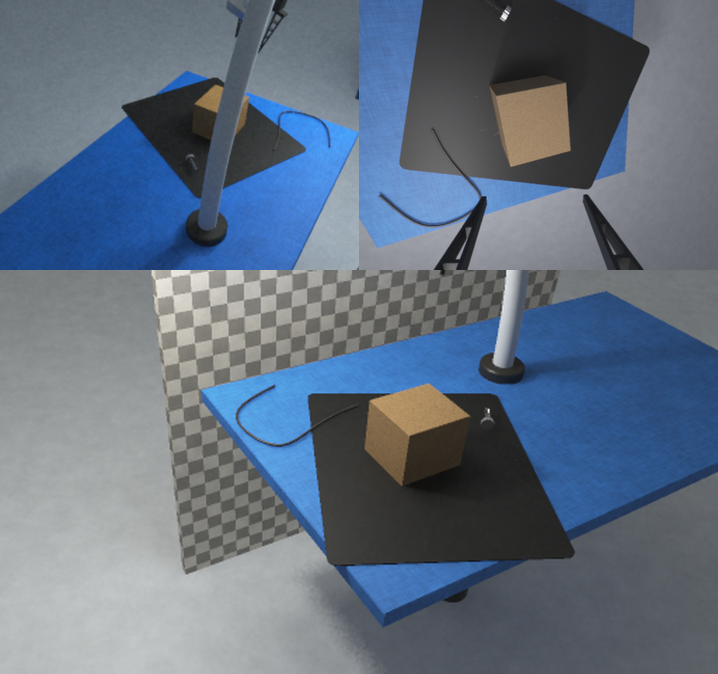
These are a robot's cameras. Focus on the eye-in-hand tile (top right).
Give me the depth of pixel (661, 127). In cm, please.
~144.6 cm
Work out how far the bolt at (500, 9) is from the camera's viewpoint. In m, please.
~0.337 m
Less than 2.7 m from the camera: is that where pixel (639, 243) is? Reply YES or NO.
YES
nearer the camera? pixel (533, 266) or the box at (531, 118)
the box at (531, 118)
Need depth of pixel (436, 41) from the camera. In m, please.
~0.340 m
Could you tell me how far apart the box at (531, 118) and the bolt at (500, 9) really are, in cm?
~17.9 cm
